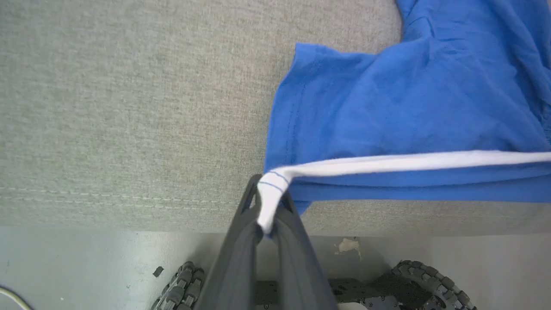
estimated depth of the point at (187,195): 5.7in
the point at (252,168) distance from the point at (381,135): 3.9in
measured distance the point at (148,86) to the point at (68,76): 1.9in
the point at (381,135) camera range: 6.3in
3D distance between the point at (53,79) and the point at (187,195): 4.3in
